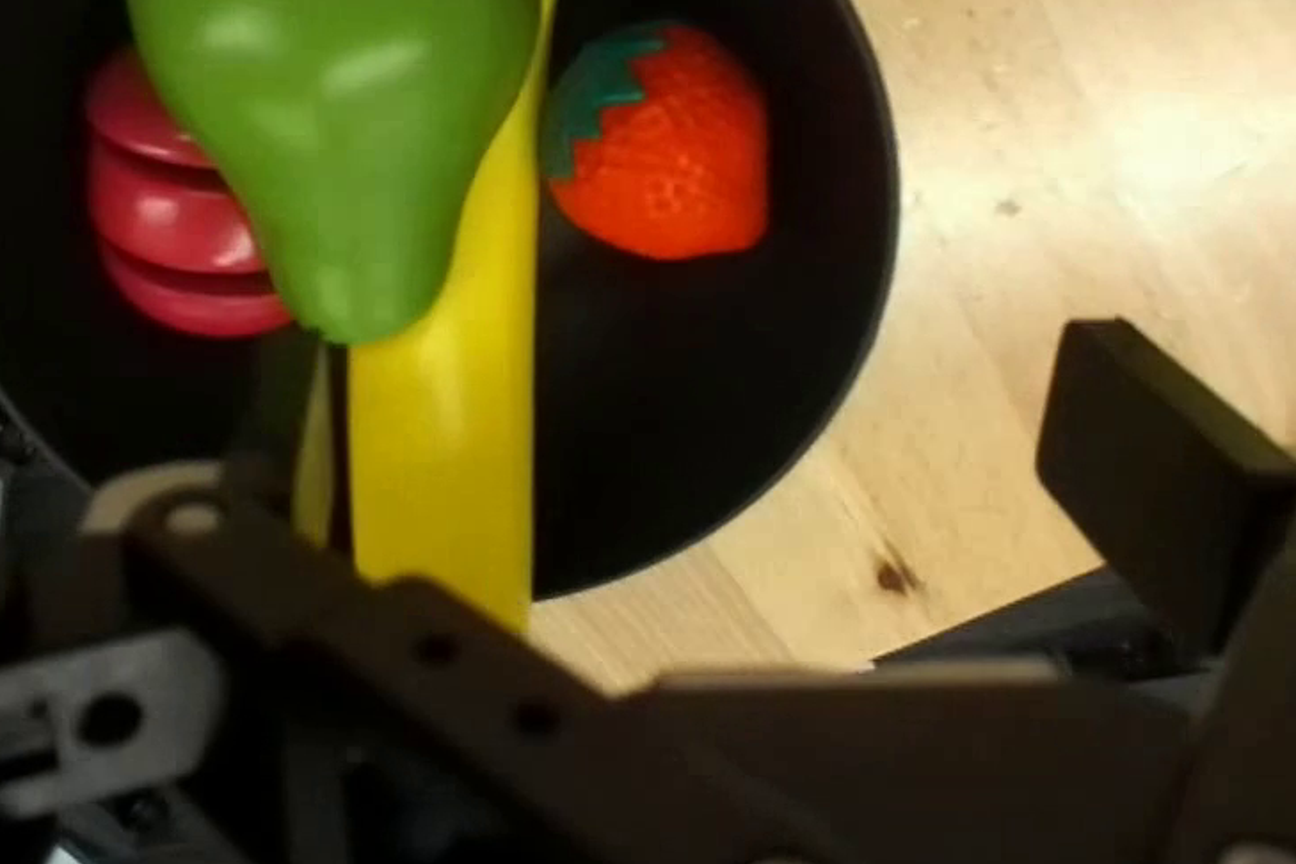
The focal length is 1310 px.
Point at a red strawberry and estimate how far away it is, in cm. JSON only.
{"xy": [674, 137], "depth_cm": 23.8}
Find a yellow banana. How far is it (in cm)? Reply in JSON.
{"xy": [447, 440], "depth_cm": 25.1}
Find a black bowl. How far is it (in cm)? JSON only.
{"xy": [720, 406], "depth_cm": 27.3}
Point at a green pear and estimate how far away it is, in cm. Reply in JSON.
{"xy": [336, 15], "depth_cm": 18.7}
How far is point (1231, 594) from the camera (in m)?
0.13
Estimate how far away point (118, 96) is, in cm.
23.6
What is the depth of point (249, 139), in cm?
19.7
